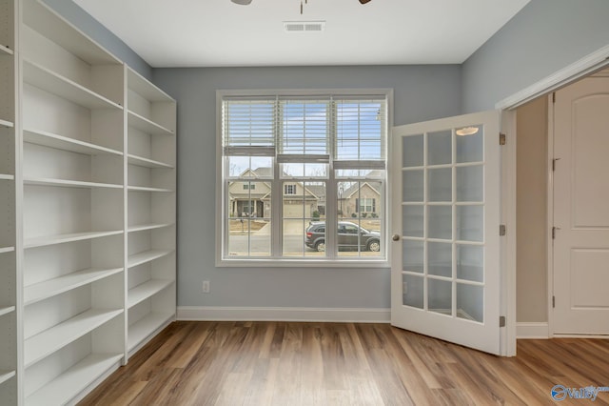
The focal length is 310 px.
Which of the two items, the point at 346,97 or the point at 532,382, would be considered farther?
the point at 346,97

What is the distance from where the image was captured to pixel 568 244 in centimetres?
284

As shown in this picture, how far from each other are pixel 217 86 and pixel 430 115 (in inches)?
91.6

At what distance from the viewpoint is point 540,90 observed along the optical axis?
214cm

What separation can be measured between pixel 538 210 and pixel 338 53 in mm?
2404

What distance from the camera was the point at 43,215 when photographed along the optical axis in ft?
6.54

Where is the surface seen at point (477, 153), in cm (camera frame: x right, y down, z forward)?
(151, -43, 267)

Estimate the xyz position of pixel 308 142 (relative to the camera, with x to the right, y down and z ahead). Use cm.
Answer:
(5, -66, 334)

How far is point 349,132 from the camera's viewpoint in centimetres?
334

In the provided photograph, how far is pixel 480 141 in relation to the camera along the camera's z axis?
266 centimetres

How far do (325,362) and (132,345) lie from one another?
1.59 m

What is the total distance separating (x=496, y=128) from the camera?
255 centimetres

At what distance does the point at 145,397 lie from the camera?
2.03 m

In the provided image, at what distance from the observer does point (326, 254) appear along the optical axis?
3.35 m

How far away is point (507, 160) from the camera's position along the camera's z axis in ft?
8.38

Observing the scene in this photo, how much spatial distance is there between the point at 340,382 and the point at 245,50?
298cm

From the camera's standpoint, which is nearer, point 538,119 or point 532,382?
point 532,382

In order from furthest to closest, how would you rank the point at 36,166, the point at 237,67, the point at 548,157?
the point at 237,67 > the point at 548,157 > the point at 36,166

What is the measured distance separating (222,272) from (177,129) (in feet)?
5.35

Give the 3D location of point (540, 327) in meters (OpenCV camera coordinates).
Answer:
(2.19, 1.16, 2.86)

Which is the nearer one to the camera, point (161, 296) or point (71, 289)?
point (71, 289)

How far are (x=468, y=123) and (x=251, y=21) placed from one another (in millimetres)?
2040

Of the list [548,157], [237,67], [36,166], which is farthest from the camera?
[237,67]
